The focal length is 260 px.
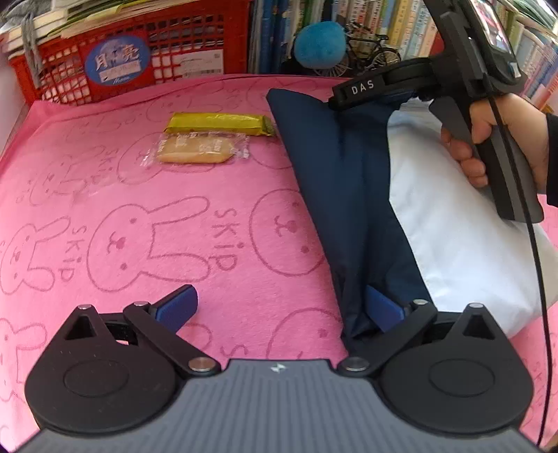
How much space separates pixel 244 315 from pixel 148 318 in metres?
0.079

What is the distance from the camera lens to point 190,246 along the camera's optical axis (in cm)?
17.7

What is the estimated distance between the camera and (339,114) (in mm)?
209

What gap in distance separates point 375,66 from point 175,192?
379 millimetres

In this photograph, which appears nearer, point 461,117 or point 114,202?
point 461,117

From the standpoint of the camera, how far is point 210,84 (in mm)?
298

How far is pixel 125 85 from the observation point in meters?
0.277

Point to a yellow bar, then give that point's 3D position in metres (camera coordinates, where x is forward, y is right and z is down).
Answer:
(219,124), at (0.234, -0.061, -0.102)

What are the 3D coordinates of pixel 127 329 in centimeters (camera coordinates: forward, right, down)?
(8.4, -6.1, 3.9)

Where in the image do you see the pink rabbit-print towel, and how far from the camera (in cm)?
(139, 223), 18.3 cm

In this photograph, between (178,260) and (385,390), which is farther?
(178,260)

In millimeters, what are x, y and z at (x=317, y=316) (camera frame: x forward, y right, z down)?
(160, 22, 56)

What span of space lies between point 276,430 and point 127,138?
29.4 cm

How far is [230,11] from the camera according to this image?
23.1 cm

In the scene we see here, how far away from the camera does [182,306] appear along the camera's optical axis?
117 mm

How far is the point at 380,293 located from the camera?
12.2 centimetres

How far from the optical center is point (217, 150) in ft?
0.706

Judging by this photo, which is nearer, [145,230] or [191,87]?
[145,230]

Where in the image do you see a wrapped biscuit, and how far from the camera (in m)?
(195, 149), 0.214 m

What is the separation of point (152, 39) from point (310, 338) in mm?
373
